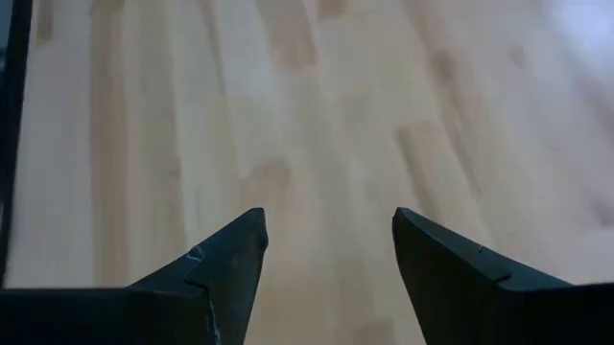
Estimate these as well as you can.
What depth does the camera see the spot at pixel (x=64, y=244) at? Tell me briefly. I'd estimate 24.8 cm.
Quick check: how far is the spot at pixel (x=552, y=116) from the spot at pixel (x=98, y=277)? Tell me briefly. It comes to 38.8 cm.
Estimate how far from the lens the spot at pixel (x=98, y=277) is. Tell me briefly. Maybe 23.9 cm.
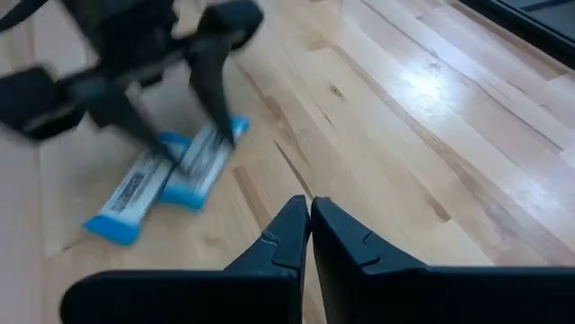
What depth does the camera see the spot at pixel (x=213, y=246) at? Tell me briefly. I'd estimate 20.0 cm.
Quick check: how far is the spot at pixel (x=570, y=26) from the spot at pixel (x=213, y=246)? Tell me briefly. It comes to 49.5 cm.
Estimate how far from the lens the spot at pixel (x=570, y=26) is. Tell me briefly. Maybe 36.4 cm.
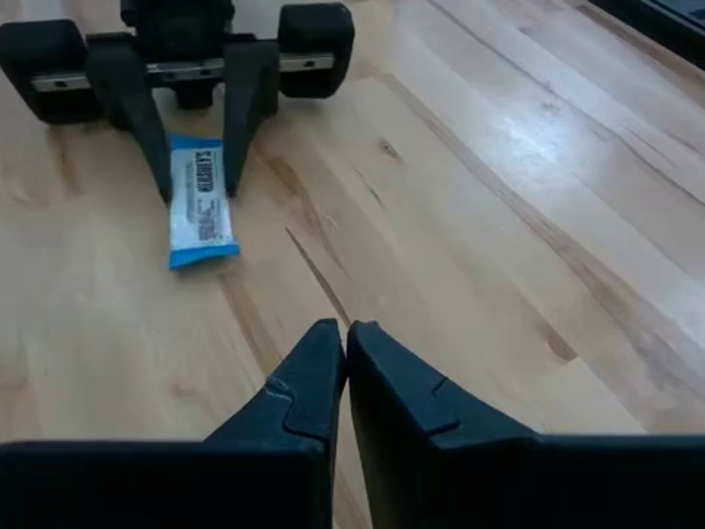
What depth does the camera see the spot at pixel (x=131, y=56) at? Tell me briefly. I'd estimate 23.9 cm.
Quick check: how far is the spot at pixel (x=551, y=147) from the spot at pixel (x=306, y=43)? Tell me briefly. It comes to 17.1 cm.
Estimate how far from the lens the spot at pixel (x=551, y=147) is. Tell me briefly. Maybe 32.3 cm.
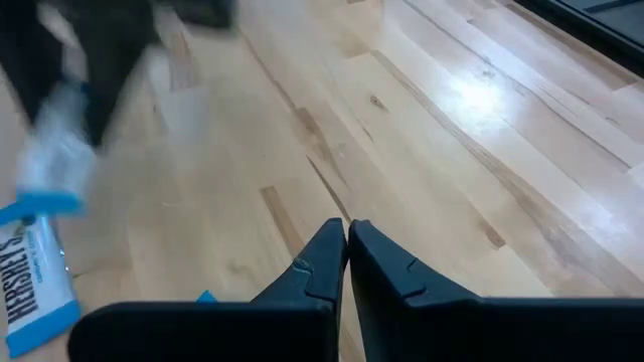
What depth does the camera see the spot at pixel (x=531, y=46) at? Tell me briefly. I'd estimate 36.8 cm.
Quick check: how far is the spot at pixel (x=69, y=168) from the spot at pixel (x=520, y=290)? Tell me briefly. It comes to 28.7 cm.
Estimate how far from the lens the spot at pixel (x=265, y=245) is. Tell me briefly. Maybe 21.2 cm.
